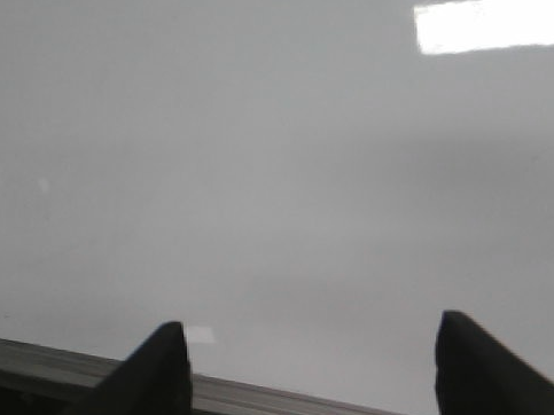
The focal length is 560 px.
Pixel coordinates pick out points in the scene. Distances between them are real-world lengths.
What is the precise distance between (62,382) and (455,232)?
24.2cm

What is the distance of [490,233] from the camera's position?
269mm

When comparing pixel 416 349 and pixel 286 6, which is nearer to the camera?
pixel 416 349

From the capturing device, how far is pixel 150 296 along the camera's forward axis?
1.106 feet

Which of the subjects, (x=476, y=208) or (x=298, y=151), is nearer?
(x=476, y=208)

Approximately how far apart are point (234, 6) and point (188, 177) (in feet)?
0.341

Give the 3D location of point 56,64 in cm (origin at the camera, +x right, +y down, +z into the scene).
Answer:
(-14.2, -9.3, 37.8)

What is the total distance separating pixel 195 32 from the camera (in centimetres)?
34.1

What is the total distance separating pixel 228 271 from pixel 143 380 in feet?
0.752

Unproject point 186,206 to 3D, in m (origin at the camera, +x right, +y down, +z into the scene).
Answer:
(-0.053, 0.000, 0.332)

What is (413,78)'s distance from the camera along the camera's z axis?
11.41 inches

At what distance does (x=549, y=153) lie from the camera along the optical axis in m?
0.263

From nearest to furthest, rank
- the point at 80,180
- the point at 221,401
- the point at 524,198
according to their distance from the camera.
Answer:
the point at 524,198 → the point at 221,401 → the point at 80,180

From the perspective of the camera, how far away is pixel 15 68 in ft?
1.281

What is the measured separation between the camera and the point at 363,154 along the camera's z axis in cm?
29.6

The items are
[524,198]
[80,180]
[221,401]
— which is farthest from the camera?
[80,180]

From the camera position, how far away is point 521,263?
0.863ft

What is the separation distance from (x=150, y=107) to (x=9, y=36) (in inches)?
4.97

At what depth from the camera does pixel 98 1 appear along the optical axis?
37.0 centimetres

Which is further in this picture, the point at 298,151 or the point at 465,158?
the point at 298,151

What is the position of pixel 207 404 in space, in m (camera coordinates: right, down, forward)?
(-0.038, 0.107, 0.311)

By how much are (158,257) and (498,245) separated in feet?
0.623

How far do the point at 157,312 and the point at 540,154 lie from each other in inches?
8.91
